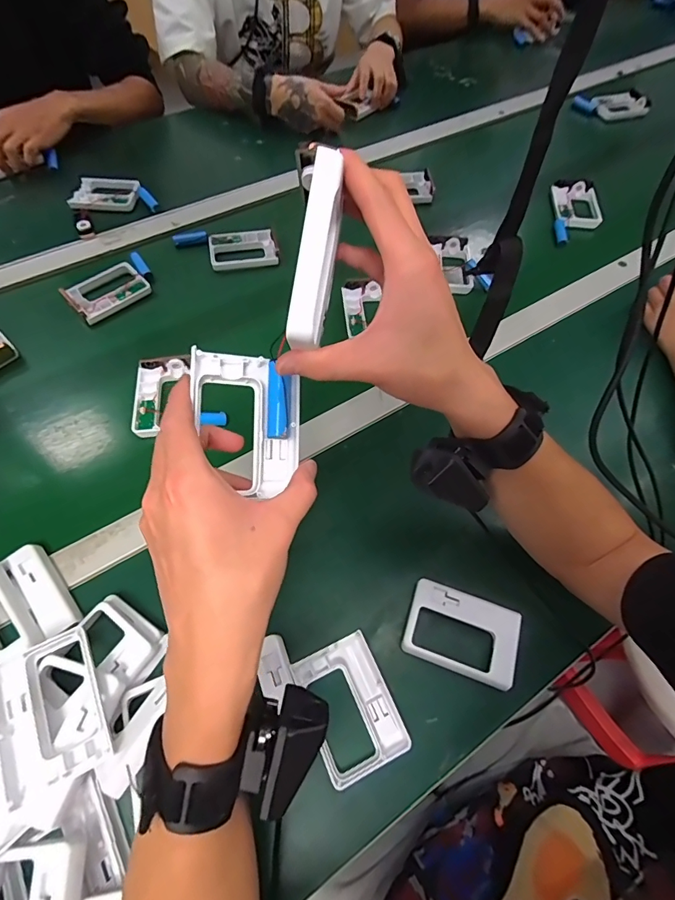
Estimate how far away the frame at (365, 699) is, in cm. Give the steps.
Edge pixels: (320, 650), (375, 771)
Physical size ≈ 10.9 cm
Apparent size = sqrt((375 - 320)^2 + (771 - 650)^2) = 133 px
Focal length ≈ 430 px
Distance from the camera = focal length * physical size / apparent size = 430 * 10.9 / 133 = 35.2 cm
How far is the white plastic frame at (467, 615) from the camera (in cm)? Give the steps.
Edge pixels: (408, 615), (517, 655)
Physical size ≈ 10.3 cm
Apparent size = sqrt((517 - 408)^2 + (655 - 615)^2) = 116 px
Distance from the camera = focal length * physical size / apparent size = 430 * 10.3 / 116 = 38.2 cm
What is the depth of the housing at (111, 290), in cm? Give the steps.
Edge pixels: (73, 309), (139, 273)
Physical size ≈ 10.0 cm
Apparent size = sqrt((139 - 73)^2 + (309 - 273)^2) = 75 px
Distance from the camera = focal length * physical size / apparent size = 430 * 10.0 / 75 = 57.3 cm
